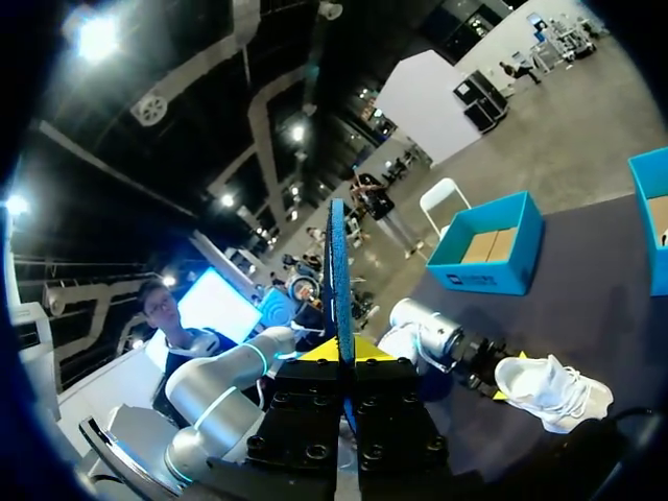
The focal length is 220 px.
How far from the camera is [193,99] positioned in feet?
9.478

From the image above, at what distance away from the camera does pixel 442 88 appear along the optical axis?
3.952 metres

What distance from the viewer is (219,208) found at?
5948 millimetres

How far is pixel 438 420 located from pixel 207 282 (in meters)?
1.862

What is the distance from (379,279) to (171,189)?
5441 millimetres

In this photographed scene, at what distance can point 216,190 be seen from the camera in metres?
5.453

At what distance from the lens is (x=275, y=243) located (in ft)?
23.336

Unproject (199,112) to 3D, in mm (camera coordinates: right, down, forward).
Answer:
(-3335, -3242, 3267)

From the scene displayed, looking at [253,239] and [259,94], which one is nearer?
[259,94]

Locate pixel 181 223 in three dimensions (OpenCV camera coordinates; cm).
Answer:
(-488.5, -95.9, 499.9)

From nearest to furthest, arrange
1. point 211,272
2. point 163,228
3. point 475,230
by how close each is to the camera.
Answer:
point 475,230 → point 211,272 → point 163,228

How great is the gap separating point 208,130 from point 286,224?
412.7cm

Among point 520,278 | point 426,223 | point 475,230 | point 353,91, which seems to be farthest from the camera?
point 353,91

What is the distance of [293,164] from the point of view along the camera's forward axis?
7.064m

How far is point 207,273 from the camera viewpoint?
63.30 inches

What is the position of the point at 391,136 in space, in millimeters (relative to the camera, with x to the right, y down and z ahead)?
(1395, -3886, 6236)

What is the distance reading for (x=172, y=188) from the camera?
13.299 ft

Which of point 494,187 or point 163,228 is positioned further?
point 163,228

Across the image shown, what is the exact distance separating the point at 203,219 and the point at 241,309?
5637 mm

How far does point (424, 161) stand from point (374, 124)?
6.624ft

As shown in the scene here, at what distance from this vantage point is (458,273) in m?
0.646

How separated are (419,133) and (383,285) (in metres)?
4.554

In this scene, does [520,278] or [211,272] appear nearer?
[520,278]
